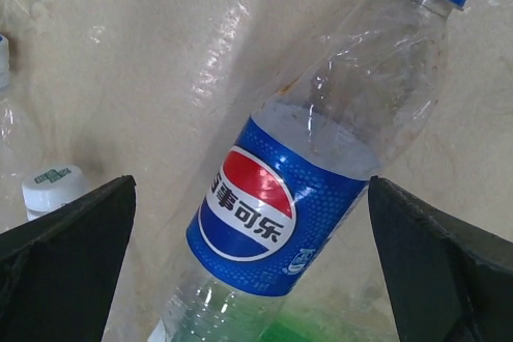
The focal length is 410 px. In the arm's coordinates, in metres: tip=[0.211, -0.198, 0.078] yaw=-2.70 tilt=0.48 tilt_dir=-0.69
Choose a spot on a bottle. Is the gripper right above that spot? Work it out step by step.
Bottle: at (302, 162)
Where the gripper would land: (260, 162)
Error right in the picture ≈ 0.017 m
Error up in the picture ≈ 0.003 m
Picture right, in the arm's axes = (cos(yaw), sin(yaw)) = (cos(-2.70), sin(-2.70)) = (-0.904, -0.427)
Picture up, in the arm's axes = (-sin(yaw), cos(yaw)) = (0.427, -0.904)
Move = error right · picture right + error up · picture up = 0.017 · (-0.904, -0.427) + 0.003 · (0.427, -0.904) = (-0.014, -0.010) m
Target = tip + move = (0.211, -0.198) + (-0.014, -0.010) = (0.197, -0.208) m
Distance to move = √((-0.014)² + (-0.010)²) = 0.017 m
Lined up (within 0.02 m)? 0.017 < 0.02, so yes
